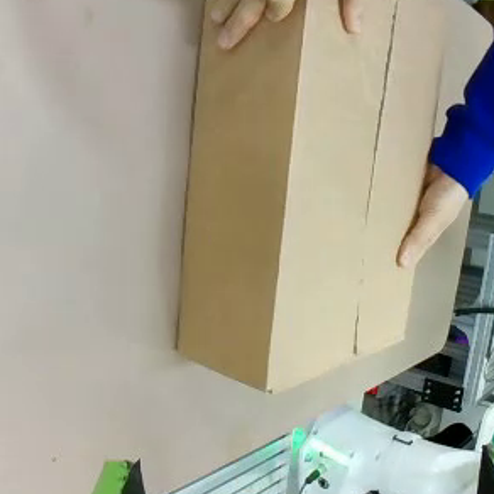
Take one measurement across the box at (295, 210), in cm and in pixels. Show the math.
Physical size ≈ 28.8 cm
Edges: (251, 384), (343, 25)
Size in pixels = √((343 − 251)² + (384 − 25)²) = 371 px
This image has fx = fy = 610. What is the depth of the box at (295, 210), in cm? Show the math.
Depth = focal length × physical size ÷ size in pixels = 610 × 28.8 ÷ 371 = 47.4 cm
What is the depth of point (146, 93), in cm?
43.7
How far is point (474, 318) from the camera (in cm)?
194.0
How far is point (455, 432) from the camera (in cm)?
256.1
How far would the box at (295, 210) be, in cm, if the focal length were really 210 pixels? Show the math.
Depth = focal length × physical size ÷ size in pixels = 210 × 28.8 ÷ 371 = 16.3 cm
